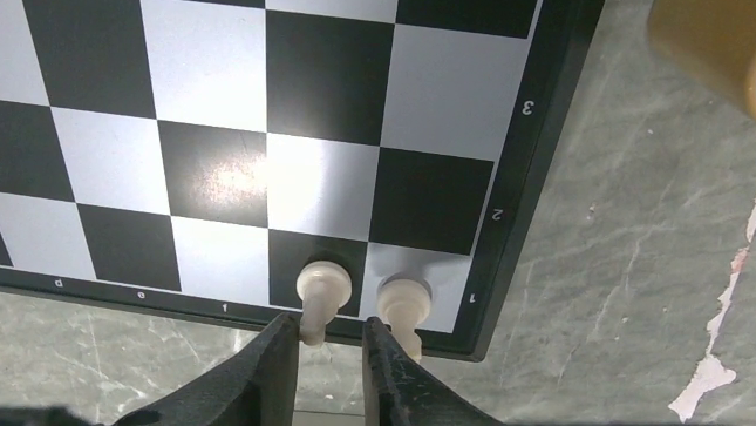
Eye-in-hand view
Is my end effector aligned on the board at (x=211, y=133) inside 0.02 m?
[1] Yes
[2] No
[2] No
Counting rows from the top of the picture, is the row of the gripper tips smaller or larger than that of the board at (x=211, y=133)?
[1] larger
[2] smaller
[1] larger
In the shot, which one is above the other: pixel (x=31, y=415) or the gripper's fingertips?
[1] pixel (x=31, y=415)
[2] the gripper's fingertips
[2] the gripper's fingertips
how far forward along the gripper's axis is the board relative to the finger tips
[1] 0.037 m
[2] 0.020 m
[1] 0.037 m
